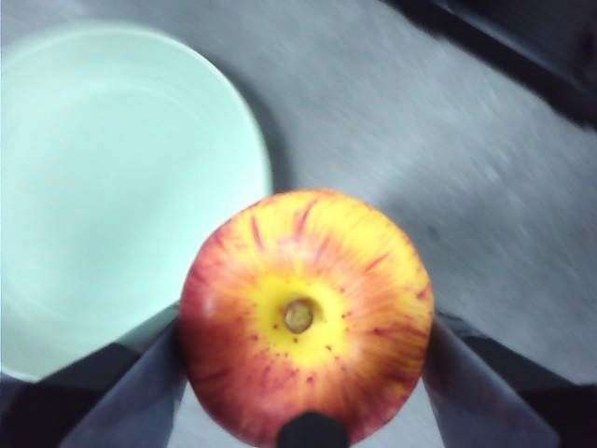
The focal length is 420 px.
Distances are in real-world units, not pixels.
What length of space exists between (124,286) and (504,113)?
245 millimetres

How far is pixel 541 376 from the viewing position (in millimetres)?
86

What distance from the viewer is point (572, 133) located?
9.63 inches

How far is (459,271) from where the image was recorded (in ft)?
0.771

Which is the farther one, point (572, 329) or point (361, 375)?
point (572, 329)

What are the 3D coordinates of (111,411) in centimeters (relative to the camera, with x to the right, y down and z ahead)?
(-4.0, 3.9, 8.7)

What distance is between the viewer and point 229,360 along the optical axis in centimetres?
10.2

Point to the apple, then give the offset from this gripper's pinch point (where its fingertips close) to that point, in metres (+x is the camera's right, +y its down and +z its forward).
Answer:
(307, 313), offset (0.000, -0.004, -0.032)

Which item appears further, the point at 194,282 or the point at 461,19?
the point at 461,19

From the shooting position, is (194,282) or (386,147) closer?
(194,282)

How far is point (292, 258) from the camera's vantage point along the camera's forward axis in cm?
10.2

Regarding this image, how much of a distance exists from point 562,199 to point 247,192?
178 mm

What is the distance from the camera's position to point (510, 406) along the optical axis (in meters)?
0.086

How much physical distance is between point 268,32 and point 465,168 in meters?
0.150

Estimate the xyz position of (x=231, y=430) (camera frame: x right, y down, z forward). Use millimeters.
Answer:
(-18, 51, 103)

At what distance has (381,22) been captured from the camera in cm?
26.6

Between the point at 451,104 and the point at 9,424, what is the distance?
0.253 meters

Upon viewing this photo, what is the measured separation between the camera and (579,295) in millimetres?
228

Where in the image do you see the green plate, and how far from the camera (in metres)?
(104, 178), 0.260 metres
